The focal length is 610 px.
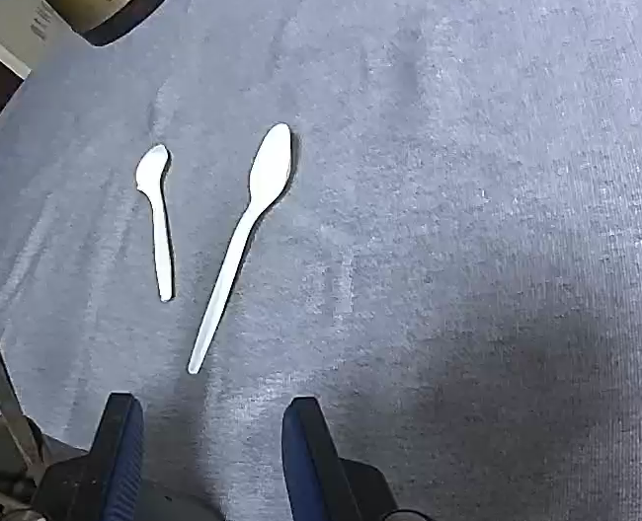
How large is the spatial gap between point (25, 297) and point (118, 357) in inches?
5.75

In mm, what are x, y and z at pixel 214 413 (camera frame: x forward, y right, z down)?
(278, -49, 73)

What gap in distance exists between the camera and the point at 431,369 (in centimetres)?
23.4

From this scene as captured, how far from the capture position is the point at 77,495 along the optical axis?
8.4 cm

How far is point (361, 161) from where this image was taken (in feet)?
1.020

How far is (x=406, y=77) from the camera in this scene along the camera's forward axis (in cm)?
32.4

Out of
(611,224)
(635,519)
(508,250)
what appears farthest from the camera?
(508,250)

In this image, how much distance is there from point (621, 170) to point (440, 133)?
9.5 centimetres

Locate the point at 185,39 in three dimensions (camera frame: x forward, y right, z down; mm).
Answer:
(500, -115, -195)

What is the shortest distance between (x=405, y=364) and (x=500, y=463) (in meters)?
0.059

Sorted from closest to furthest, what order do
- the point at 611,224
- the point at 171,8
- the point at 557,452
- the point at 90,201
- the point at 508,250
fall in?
the point at 557,452, the point at 611,224, the point at 508,250, the point at 90,201, the point at 171,8

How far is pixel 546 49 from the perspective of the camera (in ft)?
0.920

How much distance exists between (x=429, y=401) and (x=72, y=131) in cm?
44.5

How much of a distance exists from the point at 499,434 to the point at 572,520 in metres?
0.043

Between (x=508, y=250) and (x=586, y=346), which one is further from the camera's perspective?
(x=508, y=250)

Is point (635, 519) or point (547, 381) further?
point (547, 381)

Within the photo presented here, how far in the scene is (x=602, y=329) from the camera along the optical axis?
204 millimetres

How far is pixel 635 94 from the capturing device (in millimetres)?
241

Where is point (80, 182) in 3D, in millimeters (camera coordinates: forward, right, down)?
(467, -196, -65)

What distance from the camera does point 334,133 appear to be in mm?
333

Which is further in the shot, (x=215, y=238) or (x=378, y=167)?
(x=215, y=238)

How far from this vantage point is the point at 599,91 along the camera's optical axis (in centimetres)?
25.3

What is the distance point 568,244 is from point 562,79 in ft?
0.295
